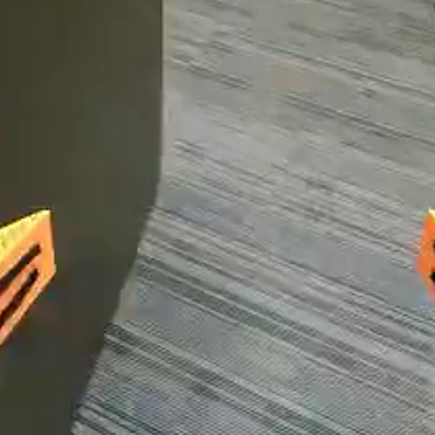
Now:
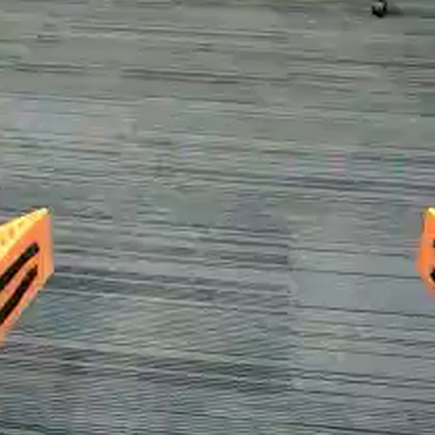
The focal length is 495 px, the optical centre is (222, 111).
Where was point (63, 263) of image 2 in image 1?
[209, 280]
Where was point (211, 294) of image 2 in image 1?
[349, 362]
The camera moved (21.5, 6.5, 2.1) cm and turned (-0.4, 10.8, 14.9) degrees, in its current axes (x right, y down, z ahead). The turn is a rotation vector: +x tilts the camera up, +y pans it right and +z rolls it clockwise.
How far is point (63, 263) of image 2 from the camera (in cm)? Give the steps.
Same point in image 1: (209, 280)
Lens distortion: small
With the camera's turn undone = (209, 280) rotated by (0.4, -10.8, -14.9) degrees = (160, 288)
Parallax in x = 160 - 63 = 97 px
Pixels from centre = 160 - 222 = -62 px
Depth = (focal length · move right - pixels from centre · move ahead) / parallax = (495 · 21.5 - (-62) · 2.1) / 97 = (10642.5 - (-130.2)) / 97 = 10772.7 / 97 = 111.1 cm
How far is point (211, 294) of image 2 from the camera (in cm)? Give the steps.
Same point in image 1: (349, 362)
Lens distortion: small
With the camera's turn undone = (349, 362) rotated by (0.4, -10.8, -14.9) degrees = (310, 320)
Parallax in x = 310 - 211 = 99 px
Pixels from centre = 310 - 222 = 88 px
Depth = (focal length · move right - pixels from centre · move ahead) / parallax = (495 · 21.5 - 88 · 2.1) / 99 = (10642.5 - 184.8) / 99 = 10457.7 / 99 = 105.6 cm
